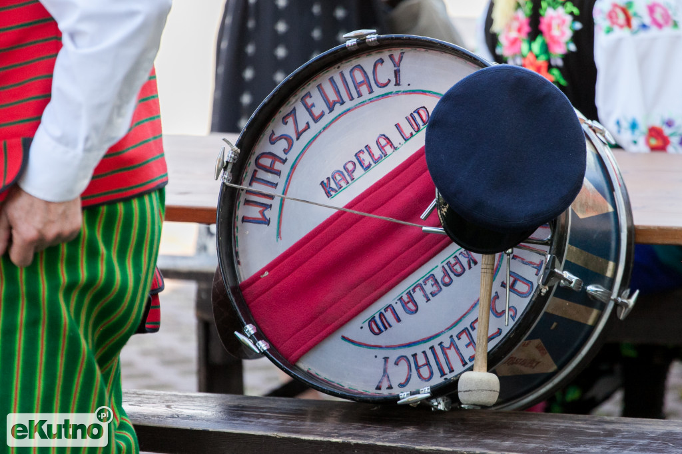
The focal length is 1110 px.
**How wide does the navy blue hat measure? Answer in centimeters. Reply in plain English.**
It's about 27 cm across.

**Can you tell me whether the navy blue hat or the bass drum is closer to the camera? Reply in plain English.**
I'd say the navy blue hat.

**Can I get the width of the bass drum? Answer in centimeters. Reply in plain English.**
It measures about 61 cm.

